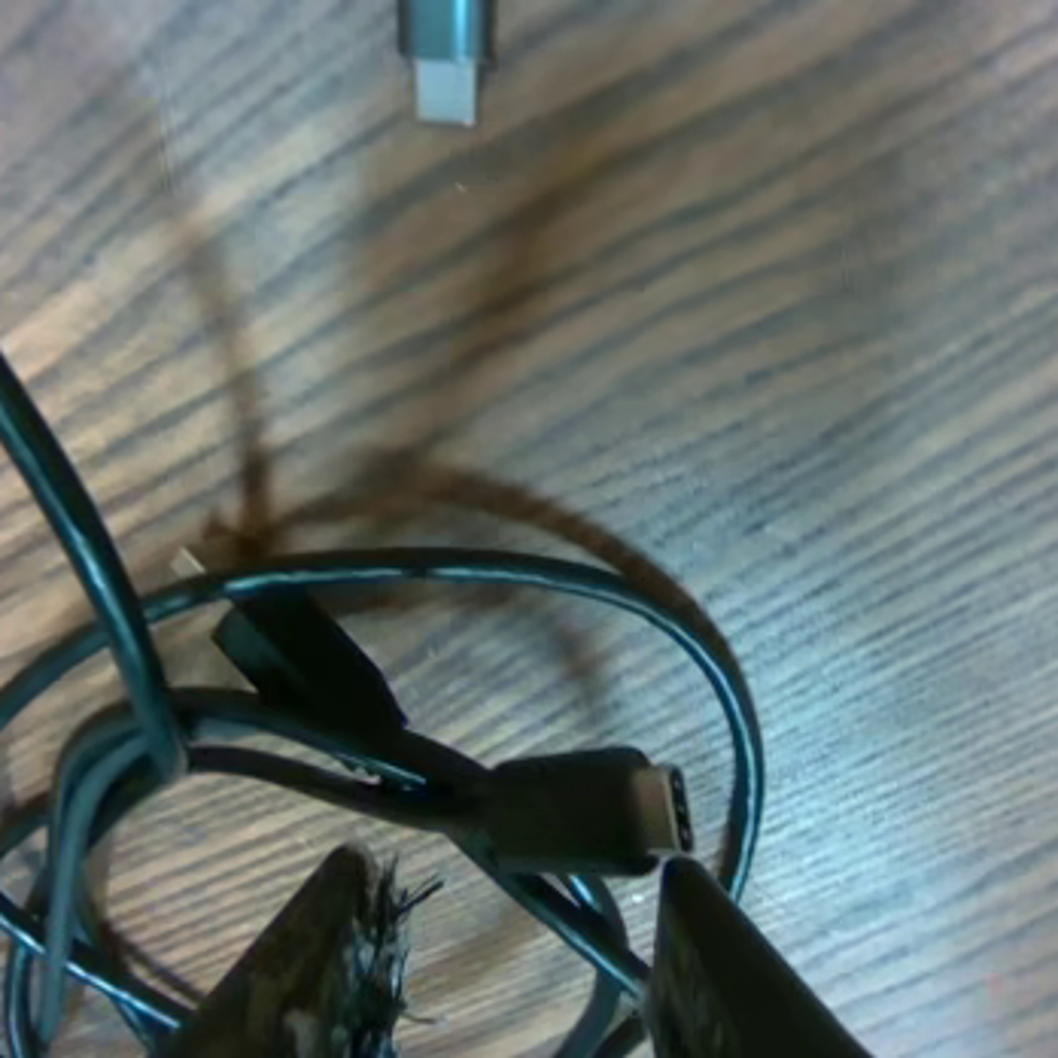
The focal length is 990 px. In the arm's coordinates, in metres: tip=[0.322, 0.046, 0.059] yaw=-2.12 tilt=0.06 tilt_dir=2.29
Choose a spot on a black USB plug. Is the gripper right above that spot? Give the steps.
Black USB plug: pixel (585, 816)
Spot straight below the gripper: (540, 813)
Error right in the picture ≈ 0.005 m
Error up in the picture ≈ 0.001 m
Picture right, in the arm's axes = (cos(yaw), sin(yaw)) = (cos(-2.12), sin(-2.12)) = (-0.522, -0.853)
Picture up, in the arm's axes = (-sin(yaw), cos(yaw)) = (0.853, -0.522)
Move = error right × picture right + error up × picture up = 0.005 × (-0.522, -0.853) + 0.001 × (0.853, -0.522) = (-0.002, -0.005) m
Goal = tip + move = (0.322, 0.046) + (-0.002, -0.005) = (0.320, 0.041) m
Distance to move = √((-0.002)² + (-0.005)²) = 0.005 m
Lined up (within 0.02 m)? 0.005 < 0.02, so yes
